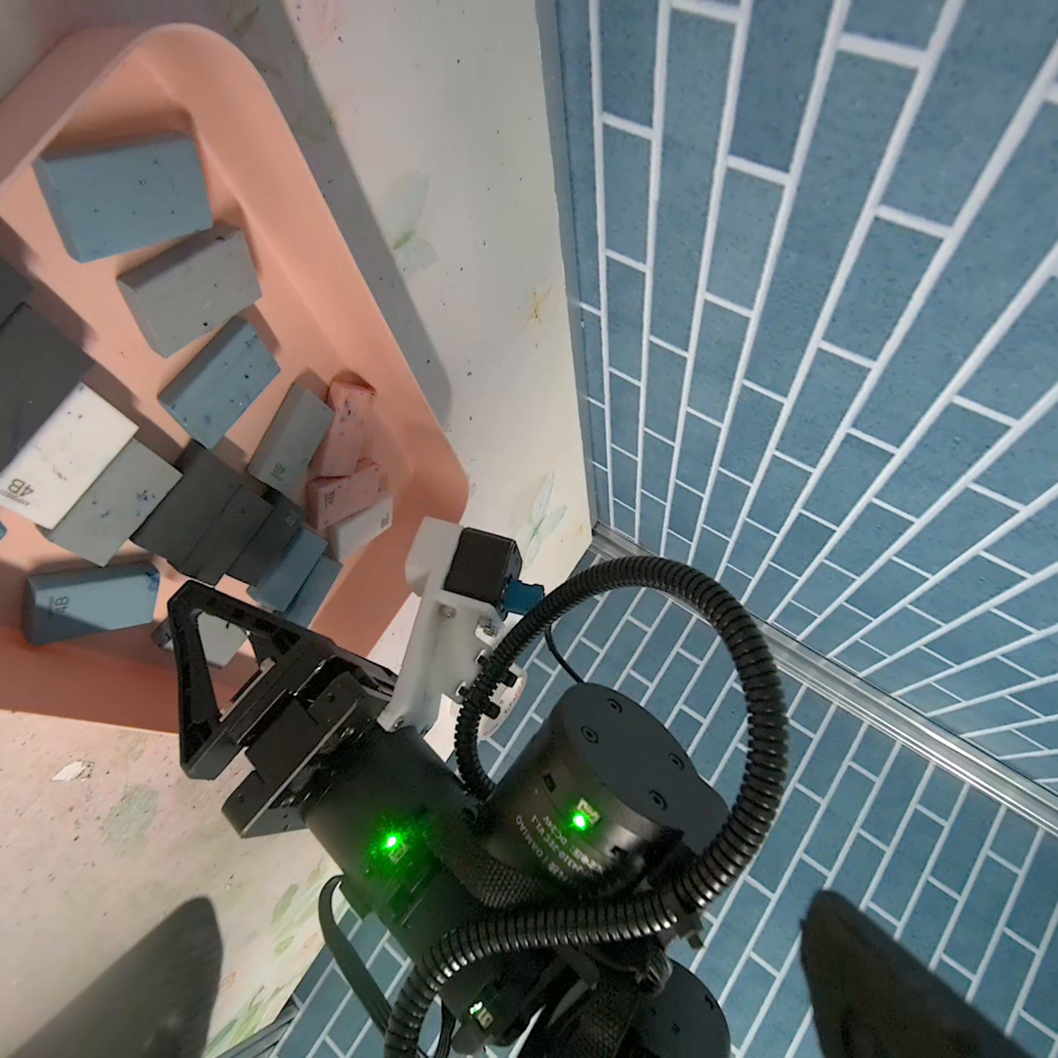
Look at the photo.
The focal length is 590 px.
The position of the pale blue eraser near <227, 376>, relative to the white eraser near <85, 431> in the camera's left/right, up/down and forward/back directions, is 31 mm right, 27 mm up and 33 mm forward.
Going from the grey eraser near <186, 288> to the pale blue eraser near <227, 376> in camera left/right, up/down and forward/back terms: 0 mm right, 20 mm down and 28 mm forward.
